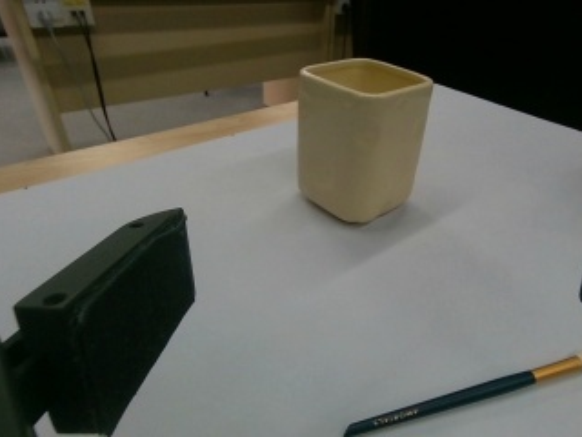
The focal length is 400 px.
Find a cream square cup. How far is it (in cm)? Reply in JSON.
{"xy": [362, 97], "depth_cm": 26.4}
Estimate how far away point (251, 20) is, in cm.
163.5
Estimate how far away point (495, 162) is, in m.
0.448
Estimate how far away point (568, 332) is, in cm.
25.3
